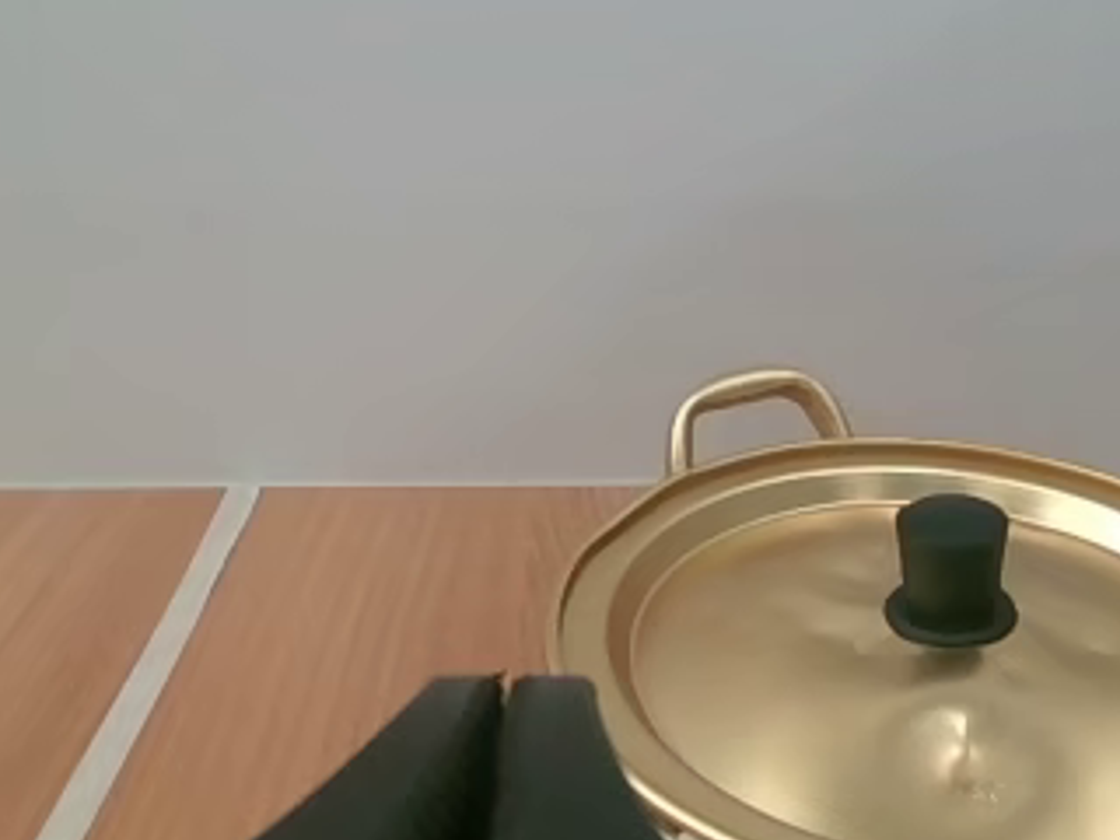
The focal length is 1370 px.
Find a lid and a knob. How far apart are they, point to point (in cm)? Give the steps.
Lid: at (1030, 698), depth ≈ 27.0 cm
Knob: at (953, 603), depth ≈ 28.3 cm
Offset in the image plane ≈ 2.1 cm
Depth offset = 28.3 - 27.0 = 1.3 cm
Total distance = sqrt(offset in the image plane^2 + depth offset^2) = sqrt(2.1^2 + 1.3^2) = 2.5 cm
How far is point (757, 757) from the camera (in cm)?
26.3
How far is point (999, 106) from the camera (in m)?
0.447
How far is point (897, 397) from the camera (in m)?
0.492
